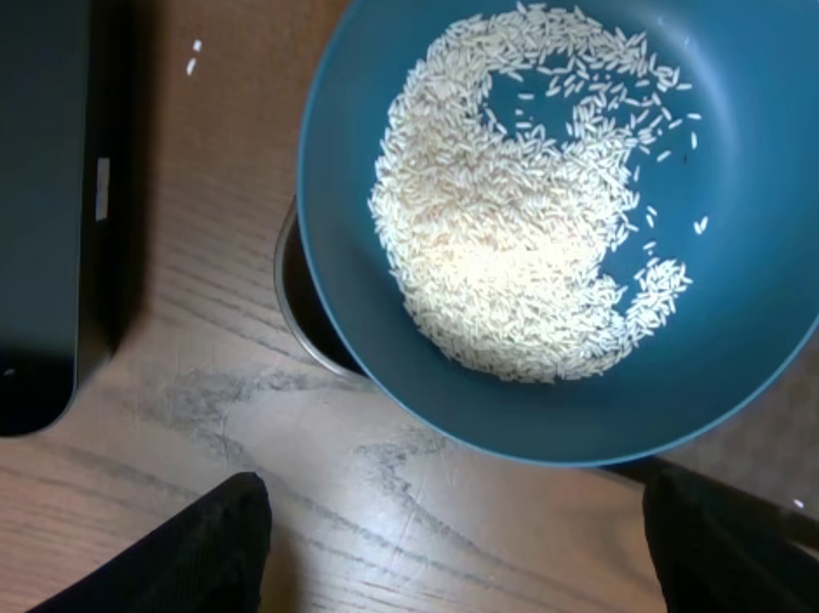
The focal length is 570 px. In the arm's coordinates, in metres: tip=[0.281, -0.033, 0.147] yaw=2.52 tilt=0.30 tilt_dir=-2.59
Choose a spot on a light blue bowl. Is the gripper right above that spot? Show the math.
Light blue bowl: pixel (771, 176)
Going straight down, the gripper lands at: (417, 319)
Gap right in the picture ~ 0.143 m
Gap up in the picture ~ 0.059 m
Picture right, in the arm's axes = (cos(yaw), sin(yaw)) = (cos(2.52), sin(2.52)) = (-0.813, 0.582)
Picture up, in the arm's axes = (-sin(yaw), cos(yaw)) = (-0.582, -0.813)
Move = gap right * picture right + gap up * picture up = 0.143 * (-0.813, 0.582) + 0.059 * (-0.582, -0.813) = (-0.151, 0.035) m
Goal = tip + move = (0.281, -0.033) + (-0.151, 0.035) = (0.130, 0.002) m
Length of the move = sqrt((-0.151)**2 + 0.035**2) = 0.155 m
Lined up (within 0.02 m)? 0.155 >= 0.02, so no
